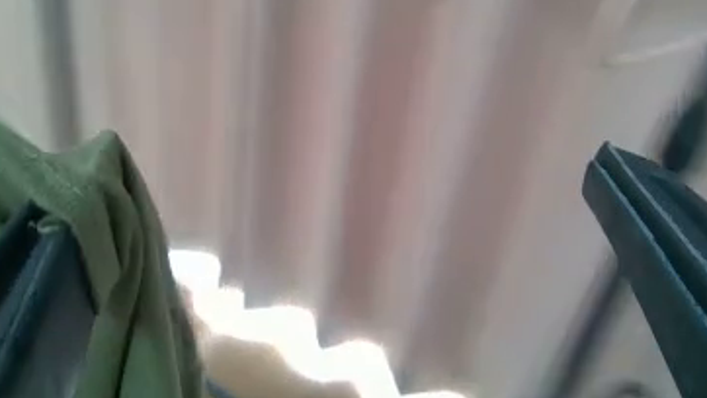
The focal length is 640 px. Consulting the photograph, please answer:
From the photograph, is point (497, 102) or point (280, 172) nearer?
point (497, 102)

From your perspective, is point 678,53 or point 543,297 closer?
point 678,53

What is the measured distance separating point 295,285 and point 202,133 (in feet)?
1.04

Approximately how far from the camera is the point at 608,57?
0.70 m

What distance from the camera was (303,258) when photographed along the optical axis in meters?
1.07

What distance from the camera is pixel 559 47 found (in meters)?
0.72

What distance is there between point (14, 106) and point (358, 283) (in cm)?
77.7

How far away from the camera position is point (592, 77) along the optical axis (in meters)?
0.72

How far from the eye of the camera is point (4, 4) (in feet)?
3.51

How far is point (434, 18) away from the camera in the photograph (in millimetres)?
765

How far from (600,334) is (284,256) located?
1.672ft

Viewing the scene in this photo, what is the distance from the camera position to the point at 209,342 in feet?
3.87

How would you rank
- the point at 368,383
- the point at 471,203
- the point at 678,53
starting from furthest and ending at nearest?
1. the point at 368,383
2. the point at 471,203
3. the point at 678,53

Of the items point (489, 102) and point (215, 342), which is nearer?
point (489, 102)

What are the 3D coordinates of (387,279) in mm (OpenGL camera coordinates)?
(52, -130, -1016)

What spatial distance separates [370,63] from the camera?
83.1 cm

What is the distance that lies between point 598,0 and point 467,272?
1.373ft

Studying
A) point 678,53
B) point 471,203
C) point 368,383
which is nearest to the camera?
point 678,53

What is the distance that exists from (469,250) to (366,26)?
0.35 meters

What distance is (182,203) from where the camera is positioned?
1.12 meters

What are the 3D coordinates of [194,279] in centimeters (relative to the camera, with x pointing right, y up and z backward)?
(-31.8, -16.2, -123.3)

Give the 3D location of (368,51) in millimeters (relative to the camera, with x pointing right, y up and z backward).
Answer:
(18, 192, -824)

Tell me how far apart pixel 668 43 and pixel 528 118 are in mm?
171
